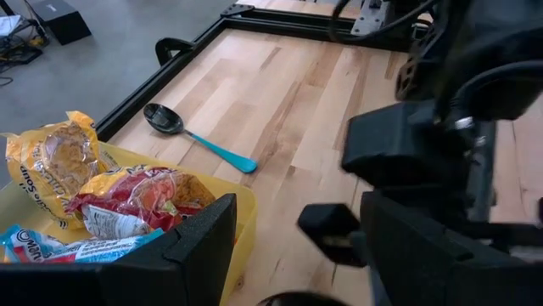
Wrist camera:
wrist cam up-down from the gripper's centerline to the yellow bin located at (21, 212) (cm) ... 10.2 down
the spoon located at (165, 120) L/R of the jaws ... left
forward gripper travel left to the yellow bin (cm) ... 15.6
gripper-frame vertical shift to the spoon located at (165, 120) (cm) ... 3.3 down
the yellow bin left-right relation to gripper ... left
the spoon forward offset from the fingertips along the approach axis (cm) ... 30.0
